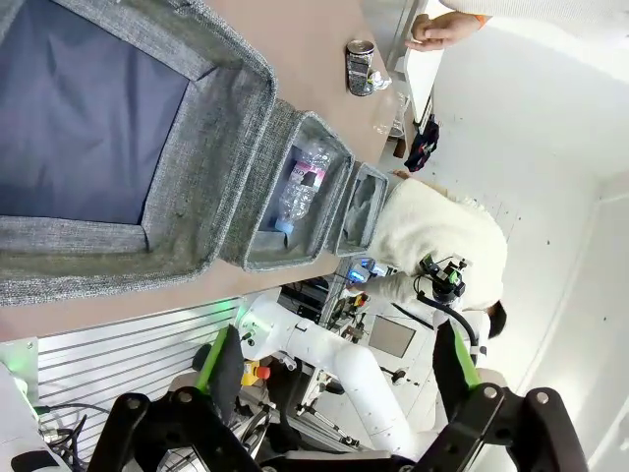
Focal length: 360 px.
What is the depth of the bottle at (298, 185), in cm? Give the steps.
True span ≈ 5.2 cm
Opposite edges: (288, 181), (316, 192)
Span in pixels = √((316 - 288)² + (192 - 181)²) = 30 px
Distance from the camera = focal length · true span / span in pixels = 360 · 5.2 / 30 = 62.4 cm
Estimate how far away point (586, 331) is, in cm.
232.8
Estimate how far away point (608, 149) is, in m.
2.201
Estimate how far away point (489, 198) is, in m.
3.381
